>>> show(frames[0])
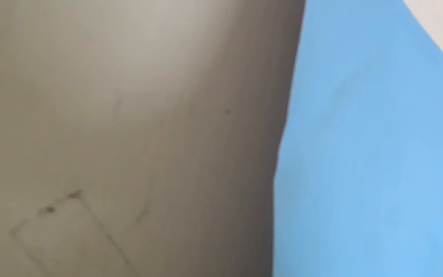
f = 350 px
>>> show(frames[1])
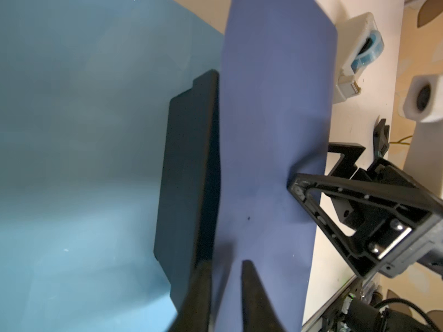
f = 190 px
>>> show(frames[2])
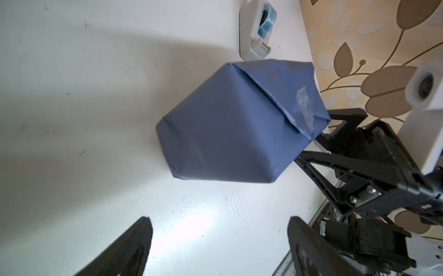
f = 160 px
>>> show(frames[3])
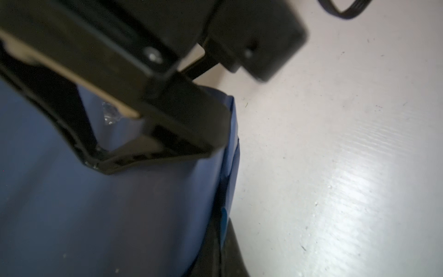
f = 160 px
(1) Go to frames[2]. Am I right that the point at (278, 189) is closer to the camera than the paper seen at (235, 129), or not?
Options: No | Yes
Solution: No
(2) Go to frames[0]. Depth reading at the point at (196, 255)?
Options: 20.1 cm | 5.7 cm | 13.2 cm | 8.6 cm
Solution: 8.6 cm
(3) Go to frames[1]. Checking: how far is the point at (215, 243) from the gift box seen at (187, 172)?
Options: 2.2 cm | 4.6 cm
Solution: 4.6 cm
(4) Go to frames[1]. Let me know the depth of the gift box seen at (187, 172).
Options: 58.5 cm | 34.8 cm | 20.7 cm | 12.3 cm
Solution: 12.3 cm
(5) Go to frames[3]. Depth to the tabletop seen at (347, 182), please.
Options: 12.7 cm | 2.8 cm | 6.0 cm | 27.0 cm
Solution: 12.7 cm
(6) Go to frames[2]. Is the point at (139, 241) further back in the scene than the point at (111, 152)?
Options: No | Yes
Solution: No
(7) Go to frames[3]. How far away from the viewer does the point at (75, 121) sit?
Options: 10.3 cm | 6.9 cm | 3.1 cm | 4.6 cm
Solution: 6.9 cm
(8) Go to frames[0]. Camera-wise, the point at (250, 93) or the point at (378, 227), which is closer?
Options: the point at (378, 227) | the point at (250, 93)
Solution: the point at (250, 93)
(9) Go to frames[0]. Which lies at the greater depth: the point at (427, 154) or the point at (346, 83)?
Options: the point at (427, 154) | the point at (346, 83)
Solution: the point at (427, 154)
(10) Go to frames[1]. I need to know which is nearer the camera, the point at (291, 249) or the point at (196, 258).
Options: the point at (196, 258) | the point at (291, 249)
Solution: the point at (196, 258)
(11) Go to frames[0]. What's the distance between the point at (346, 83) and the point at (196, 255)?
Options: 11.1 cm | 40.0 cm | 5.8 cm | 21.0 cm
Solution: 5.8 cm
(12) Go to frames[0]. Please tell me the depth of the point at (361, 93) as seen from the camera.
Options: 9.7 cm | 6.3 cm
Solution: 9.7 cm
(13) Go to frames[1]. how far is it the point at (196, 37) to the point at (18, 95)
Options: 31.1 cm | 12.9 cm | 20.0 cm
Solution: 12.9 cm
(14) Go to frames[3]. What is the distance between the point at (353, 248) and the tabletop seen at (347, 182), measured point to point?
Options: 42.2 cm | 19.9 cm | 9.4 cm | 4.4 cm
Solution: 4.4 cm
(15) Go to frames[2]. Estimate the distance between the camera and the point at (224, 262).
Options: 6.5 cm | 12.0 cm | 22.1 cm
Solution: 22.1 cm
